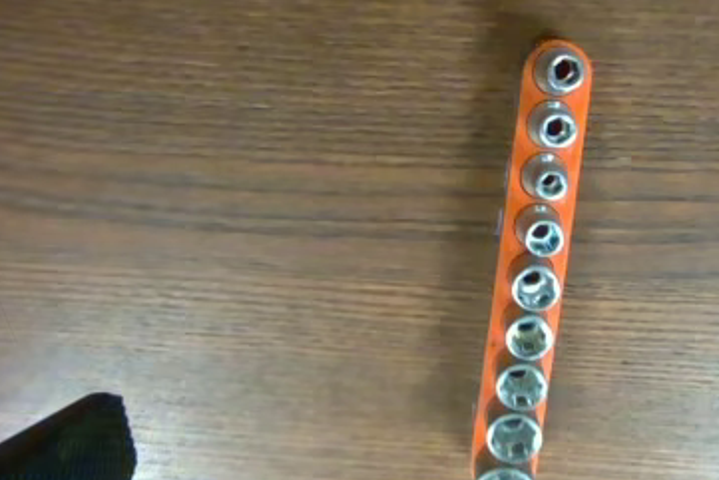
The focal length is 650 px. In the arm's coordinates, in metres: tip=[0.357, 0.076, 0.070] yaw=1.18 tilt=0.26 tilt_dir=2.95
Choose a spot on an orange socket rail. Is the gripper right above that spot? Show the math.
Orange socket rail: at (544, 168)
Going straight down, the gripper lands at: (455, 262)
Gap right in the picture ≈ 0.021 m
Gap up in the picture ≈ 0.029 m
Picture right, in the arm's axes = (cos(yaw), sin(yaw)) = (cos(1.18), sin(1.18)) = (0.381, 0.925)
Picture up, in the arm's axes = (-sin(yaw), cos(yaw)) = (-0.925, 0.381)
Move = gap right × picture right + gap up × picture up = 0.021 × (0.381, 0.925) + 0.029 × (-0.925, 0.381) = (-0.019, 0.030) m
New position = tip + move = (0.357, 0.076) + (-0.019, 0.030) = (0.338, 0.106) m
Distance to move = √((-0.019)² + 0.030²) = 0.036 m
Lined up (within 0.02 m)? 0.036 ≥ 0.02, so no
